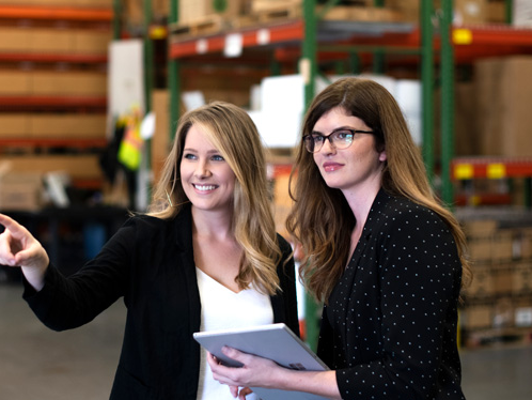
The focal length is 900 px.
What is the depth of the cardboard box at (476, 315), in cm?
673.4
